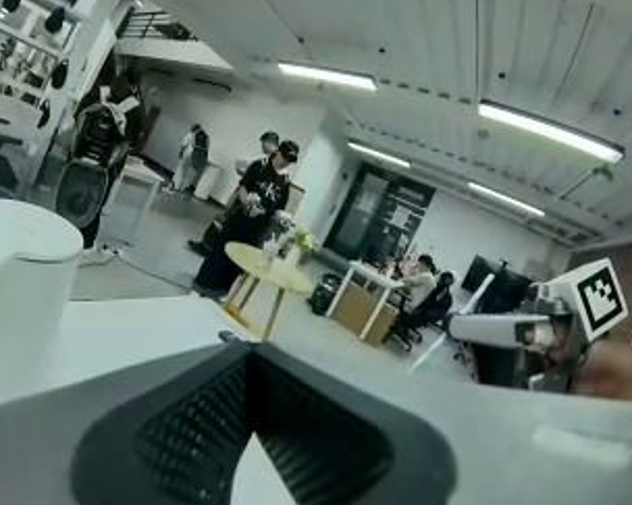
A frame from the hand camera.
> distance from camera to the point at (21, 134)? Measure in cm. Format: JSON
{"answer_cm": 174}
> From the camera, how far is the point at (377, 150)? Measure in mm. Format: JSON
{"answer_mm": 4835}
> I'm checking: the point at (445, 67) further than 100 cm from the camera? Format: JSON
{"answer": true}
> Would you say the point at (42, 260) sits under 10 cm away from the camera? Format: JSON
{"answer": false}
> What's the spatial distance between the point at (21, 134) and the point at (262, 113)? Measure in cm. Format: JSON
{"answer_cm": 332}
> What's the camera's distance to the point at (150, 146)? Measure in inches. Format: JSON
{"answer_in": 179}
